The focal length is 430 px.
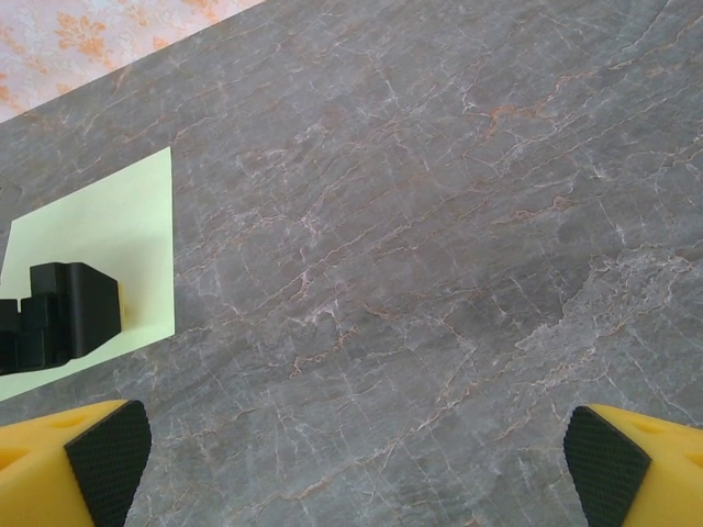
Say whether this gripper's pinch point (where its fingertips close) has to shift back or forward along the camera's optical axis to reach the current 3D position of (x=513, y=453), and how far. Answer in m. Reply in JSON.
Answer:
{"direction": "forward", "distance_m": 0.114}

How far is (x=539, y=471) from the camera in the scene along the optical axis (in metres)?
0.20

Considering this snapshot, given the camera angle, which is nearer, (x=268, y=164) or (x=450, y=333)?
(x=450, y=333)

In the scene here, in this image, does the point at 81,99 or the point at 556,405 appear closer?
the point at 556,405

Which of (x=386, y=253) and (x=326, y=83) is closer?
(x=386, y=253)

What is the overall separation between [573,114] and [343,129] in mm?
164

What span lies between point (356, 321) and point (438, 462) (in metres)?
0.09

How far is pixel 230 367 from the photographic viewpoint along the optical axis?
278mm

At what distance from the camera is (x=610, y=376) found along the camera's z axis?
208 mm

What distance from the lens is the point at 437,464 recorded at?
0.22 m

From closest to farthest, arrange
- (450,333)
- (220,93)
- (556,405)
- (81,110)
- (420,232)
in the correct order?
(556,405) < (450,333) < (420,232) < (220,93) < (81,110)

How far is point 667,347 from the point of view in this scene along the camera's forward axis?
20.6 cm

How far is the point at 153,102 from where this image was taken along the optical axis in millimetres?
441

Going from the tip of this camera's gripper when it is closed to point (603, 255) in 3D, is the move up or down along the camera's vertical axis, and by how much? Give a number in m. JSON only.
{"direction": "up", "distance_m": 0.038}

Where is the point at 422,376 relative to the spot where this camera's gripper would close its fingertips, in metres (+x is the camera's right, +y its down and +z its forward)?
(0.036, 0.029, 0.144)

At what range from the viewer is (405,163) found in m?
0.30

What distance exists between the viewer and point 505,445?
0.21 metres

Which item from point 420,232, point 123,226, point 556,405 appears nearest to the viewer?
point 556,405

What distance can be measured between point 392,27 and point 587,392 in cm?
32.4

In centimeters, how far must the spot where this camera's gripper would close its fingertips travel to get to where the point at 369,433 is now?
15.2

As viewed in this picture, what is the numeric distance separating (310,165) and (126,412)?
26.7 centimetres

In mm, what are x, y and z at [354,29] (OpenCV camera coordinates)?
(-2, -210, 388)

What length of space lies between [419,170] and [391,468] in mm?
188

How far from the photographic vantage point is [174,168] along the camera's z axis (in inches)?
15.10

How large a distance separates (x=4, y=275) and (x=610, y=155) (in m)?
0.51

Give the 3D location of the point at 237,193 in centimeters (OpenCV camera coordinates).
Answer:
(-9.5, -5.3, 34.4)

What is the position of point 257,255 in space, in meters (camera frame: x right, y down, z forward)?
(-0.071, -0.003, 0.310)
